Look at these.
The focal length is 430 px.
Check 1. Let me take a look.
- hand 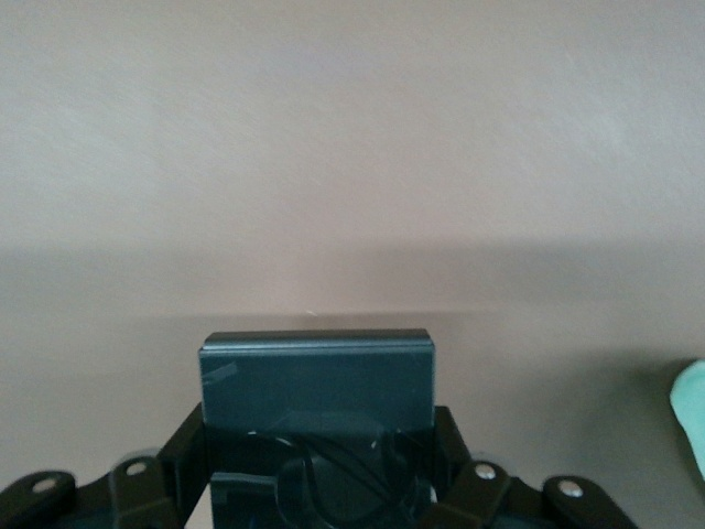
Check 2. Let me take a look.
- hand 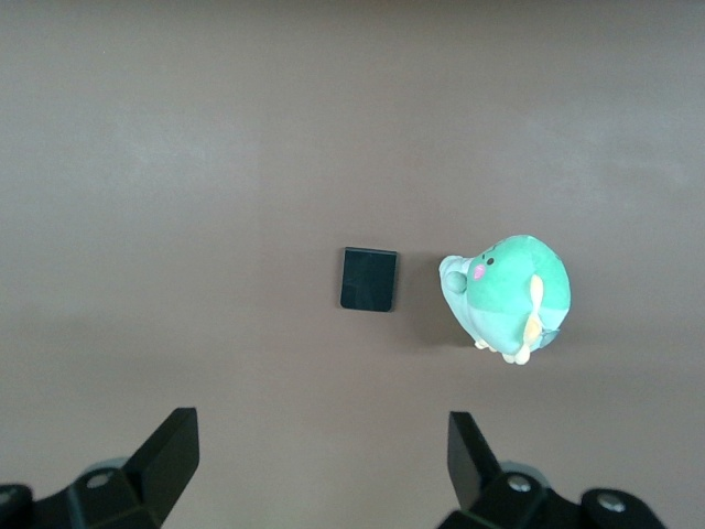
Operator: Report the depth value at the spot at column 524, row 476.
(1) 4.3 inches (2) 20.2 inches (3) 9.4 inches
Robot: (1) 4.3 inches
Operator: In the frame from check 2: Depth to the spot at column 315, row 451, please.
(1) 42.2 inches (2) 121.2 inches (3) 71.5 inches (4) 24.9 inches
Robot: (4) 24.9 inches
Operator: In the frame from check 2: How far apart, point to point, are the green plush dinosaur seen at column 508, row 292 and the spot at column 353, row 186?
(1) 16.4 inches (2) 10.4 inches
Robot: (2) 10.4 inches
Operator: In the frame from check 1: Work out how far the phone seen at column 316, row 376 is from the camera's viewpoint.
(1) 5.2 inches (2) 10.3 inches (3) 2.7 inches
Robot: (1) 5.2 inches
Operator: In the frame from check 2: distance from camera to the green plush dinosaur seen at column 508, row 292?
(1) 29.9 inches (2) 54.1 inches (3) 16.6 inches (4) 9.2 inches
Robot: (3) 16.6 inches
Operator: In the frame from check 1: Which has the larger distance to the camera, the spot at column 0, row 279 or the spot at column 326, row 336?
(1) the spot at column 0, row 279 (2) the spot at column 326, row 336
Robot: (1) the spot at column 0, row 279
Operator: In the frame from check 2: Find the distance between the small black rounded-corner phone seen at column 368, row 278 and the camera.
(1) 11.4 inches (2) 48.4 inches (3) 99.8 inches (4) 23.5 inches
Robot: (4) 23.5 inches
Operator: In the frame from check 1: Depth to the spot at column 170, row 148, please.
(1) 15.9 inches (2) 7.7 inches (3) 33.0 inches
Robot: (2) 7.7 inches
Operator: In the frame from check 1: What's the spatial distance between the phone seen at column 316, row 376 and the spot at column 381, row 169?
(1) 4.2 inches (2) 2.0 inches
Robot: (1) 4.2 inches
